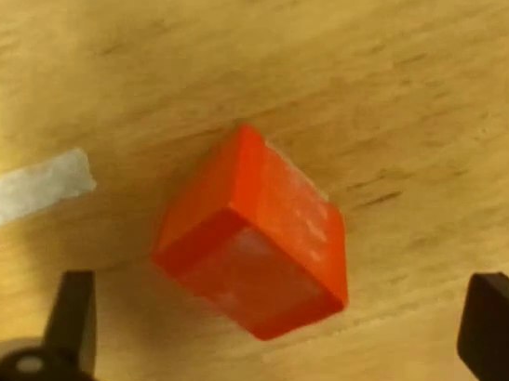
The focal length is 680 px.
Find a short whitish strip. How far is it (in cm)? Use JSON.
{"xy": [23, 188], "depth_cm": 19.3}
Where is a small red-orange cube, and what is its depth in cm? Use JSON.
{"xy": [254, 245], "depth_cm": 15.0}
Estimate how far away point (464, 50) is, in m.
0.175
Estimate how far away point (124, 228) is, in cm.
19.8
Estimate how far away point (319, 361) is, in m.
0.216
